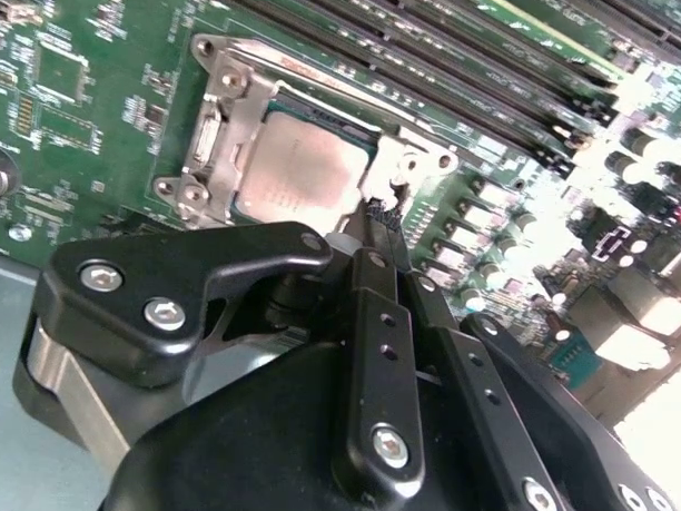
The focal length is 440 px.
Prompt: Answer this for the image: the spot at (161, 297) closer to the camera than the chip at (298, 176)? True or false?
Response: true

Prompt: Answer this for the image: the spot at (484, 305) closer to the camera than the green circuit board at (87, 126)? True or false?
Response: false

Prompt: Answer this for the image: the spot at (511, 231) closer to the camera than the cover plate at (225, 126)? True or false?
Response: false

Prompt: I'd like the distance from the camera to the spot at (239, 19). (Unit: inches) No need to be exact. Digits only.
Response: 6

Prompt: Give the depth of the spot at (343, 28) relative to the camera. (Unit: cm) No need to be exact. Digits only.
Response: 14

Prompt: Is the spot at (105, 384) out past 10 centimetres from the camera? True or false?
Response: false

